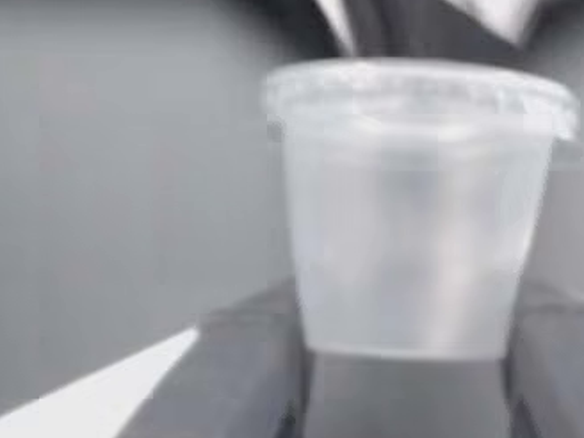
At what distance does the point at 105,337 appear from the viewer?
380mm

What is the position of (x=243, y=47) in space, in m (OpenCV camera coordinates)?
(-0.022, -0.080, 0.535)

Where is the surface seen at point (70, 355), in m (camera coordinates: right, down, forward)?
(-0.071, 0.044, 0.374)

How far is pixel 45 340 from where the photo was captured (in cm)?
38.0

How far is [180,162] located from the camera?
0.46 m

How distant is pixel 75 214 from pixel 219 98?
0.311 feet

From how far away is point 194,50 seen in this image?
53.2cm

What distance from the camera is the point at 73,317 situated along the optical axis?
1.276ft

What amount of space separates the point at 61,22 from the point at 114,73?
5.7 cm

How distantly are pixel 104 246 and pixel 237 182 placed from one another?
0.196 ft

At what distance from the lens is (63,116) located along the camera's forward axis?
48.9 centimetres

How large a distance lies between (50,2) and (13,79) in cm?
7.1

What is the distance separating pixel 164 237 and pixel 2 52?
0.16 metres

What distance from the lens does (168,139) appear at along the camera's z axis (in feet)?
1.56

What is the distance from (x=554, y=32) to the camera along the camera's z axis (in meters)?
0.54

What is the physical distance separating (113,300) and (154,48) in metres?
0.17

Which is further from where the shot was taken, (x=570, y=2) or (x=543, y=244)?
(x=570, y=2)

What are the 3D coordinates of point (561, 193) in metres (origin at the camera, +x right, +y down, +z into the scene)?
(0.105, -0.010, 0.437)

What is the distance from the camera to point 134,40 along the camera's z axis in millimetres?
541
